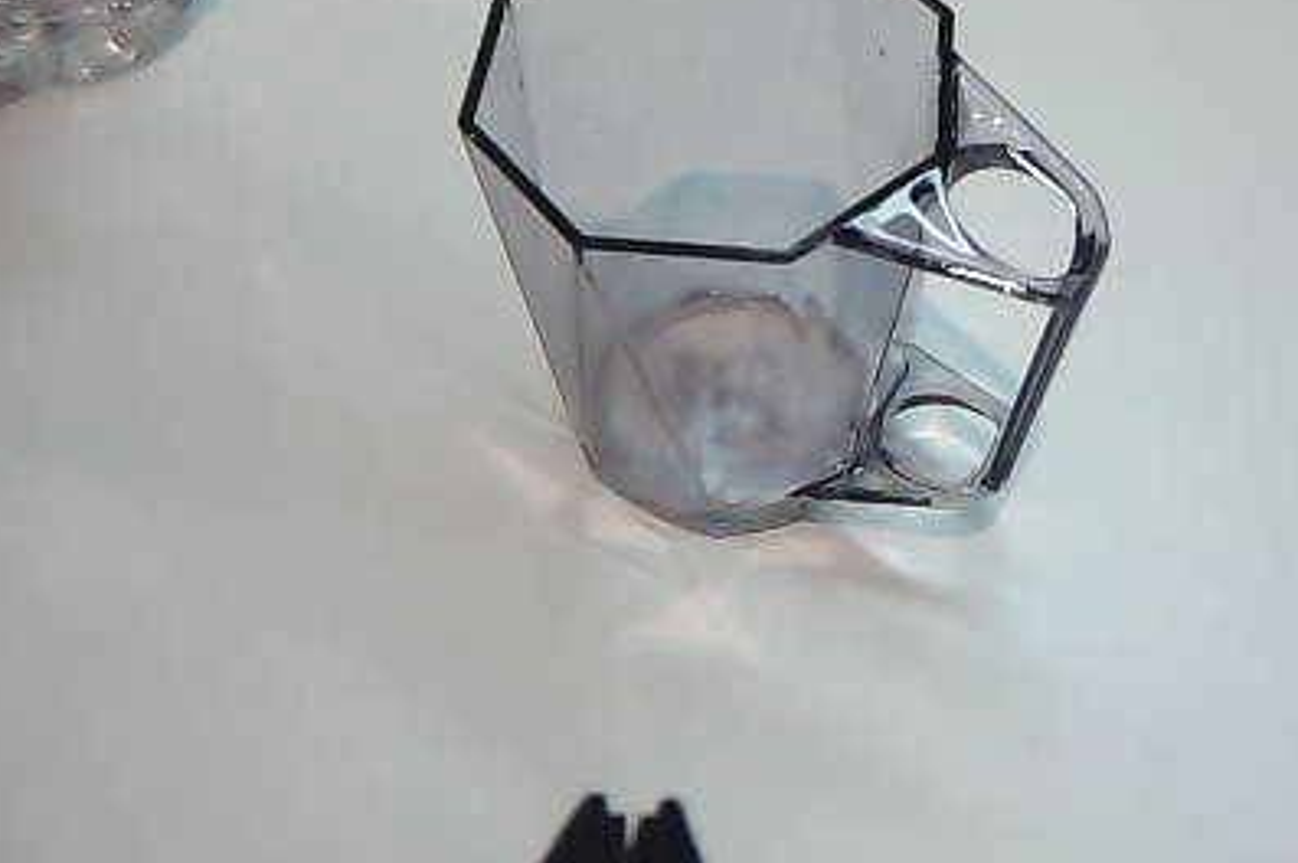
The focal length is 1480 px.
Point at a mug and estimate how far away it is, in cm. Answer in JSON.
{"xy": [727, 119], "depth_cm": 28.8}
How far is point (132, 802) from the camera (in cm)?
26.6
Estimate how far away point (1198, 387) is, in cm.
31.9
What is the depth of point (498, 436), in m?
0.311
